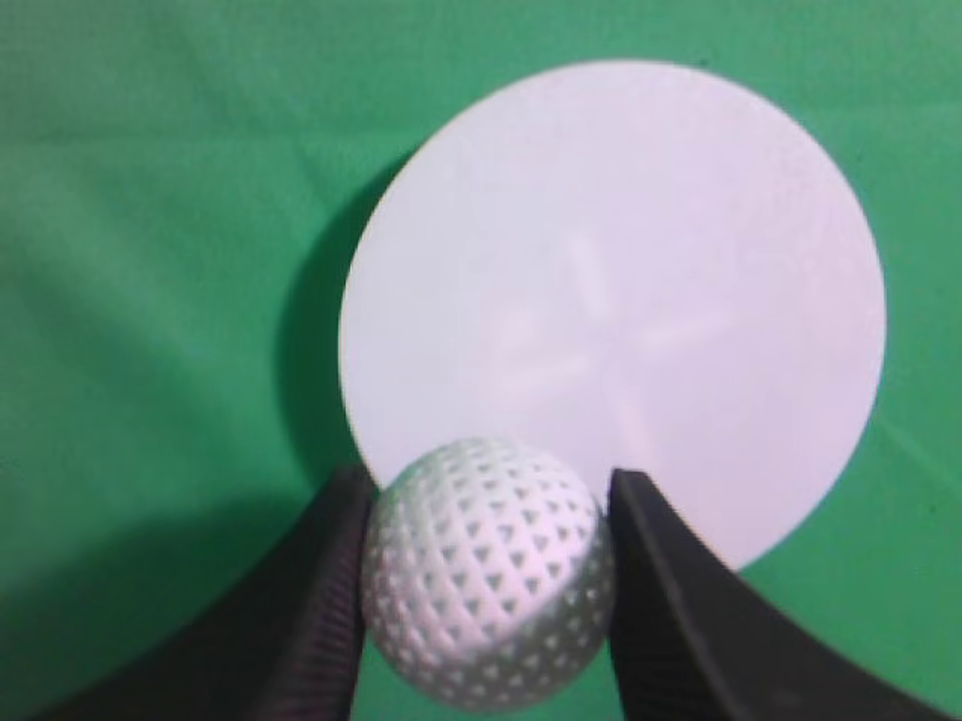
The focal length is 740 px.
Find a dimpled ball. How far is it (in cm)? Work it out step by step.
Pixel: (489, 564)
Edges: (363, 575), (614, 575)
Apparent size = 614 - 363 = 251 px
Real size ≈ 3.4 cm
Depth = focal length · real size / apparent size = 740 · 3.4 / 251 = 10.0 cm
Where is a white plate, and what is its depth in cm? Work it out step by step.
Pixel: (620, 269)
Edges: (364, 236), (880, 357)
Apparent size = √((880 - 364)² + (357 - 236)²) = 530 px
Real size ≈ 11.3 cm
Depth = focal length · real size / apparent size = 740 · 11.3 / 530 = 15.8 cm
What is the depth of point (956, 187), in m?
0.15
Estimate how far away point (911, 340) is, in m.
0.16
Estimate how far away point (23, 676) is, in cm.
20.7
